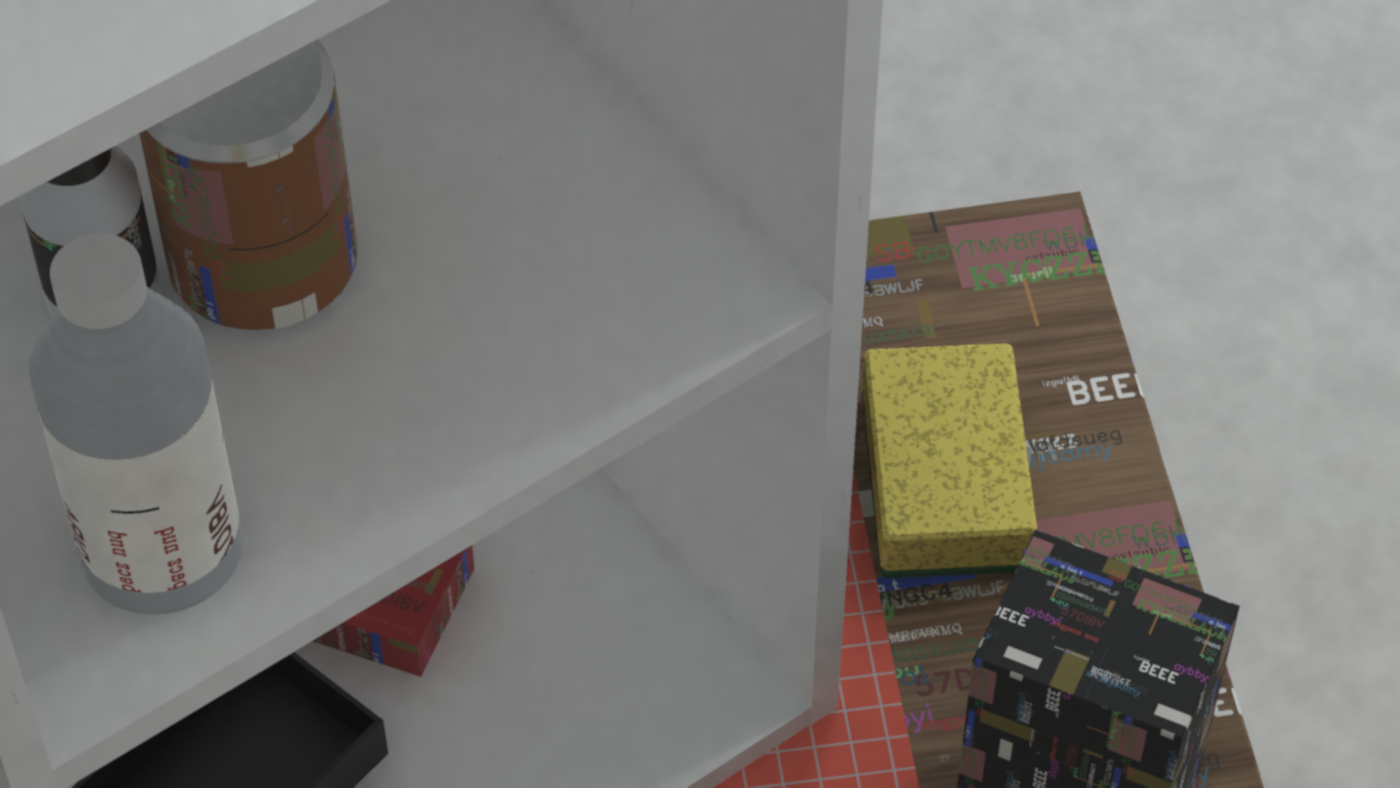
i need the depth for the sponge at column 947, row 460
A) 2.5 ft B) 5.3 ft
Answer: B
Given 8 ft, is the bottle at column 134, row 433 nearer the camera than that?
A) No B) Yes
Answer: B
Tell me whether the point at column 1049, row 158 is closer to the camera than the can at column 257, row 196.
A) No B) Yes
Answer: A
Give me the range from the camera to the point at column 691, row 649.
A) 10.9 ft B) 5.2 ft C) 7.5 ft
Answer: B
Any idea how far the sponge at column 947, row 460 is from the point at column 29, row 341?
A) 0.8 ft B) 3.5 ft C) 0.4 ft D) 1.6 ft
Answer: D
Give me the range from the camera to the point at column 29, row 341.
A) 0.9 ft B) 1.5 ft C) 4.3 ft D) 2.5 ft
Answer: C
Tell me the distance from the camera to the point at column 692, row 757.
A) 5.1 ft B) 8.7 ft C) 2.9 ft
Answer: A
